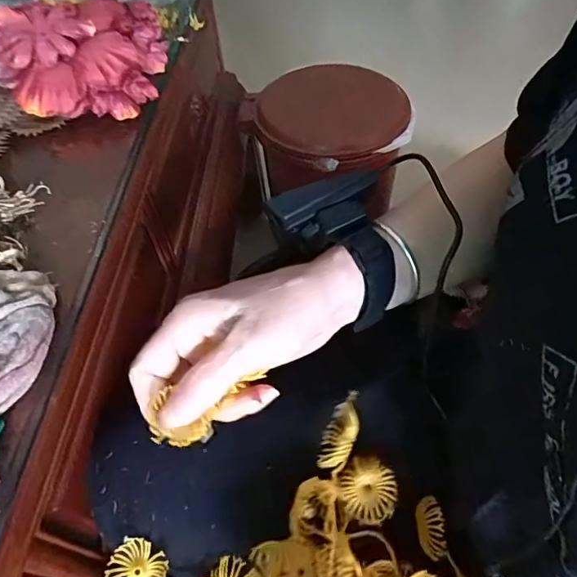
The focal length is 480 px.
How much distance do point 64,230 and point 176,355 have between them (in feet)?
0.506

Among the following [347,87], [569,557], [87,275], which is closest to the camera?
[569,557]

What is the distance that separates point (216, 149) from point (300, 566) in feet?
2.184

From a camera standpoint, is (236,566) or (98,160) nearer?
(236,566)

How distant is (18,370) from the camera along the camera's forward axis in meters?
0.270

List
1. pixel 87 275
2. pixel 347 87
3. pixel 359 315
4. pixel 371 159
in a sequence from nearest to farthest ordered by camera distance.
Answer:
pixel 359 315, pixel 87 275, pixel 371 159, pixel 347 87

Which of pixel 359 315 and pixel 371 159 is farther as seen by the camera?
pixel 371 159

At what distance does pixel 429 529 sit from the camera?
29.8 centimetres

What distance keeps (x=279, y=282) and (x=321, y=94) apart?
2.599ft

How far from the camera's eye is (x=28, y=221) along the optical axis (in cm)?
35.6

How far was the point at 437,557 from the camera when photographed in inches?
11.55

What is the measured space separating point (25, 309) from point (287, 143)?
1.769 feet

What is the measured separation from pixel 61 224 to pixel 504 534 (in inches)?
13.16

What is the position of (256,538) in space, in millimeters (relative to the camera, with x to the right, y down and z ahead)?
(-20, 160, 319)

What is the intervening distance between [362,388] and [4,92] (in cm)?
39.4

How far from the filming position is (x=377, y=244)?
0.286m

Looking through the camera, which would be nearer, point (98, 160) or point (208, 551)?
point (208, 551)

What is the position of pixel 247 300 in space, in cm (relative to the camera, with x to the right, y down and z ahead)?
(-2.1, 0.6, 25.3)

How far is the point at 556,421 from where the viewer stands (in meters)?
0.164

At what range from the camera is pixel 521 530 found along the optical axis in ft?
0.703

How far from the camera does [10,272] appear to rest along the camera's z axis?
1.033 feet

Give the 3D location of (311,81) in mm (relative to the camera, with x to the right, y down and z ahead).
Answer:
(45, -394, 898)

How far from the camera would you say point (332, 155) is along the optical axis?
0.712m
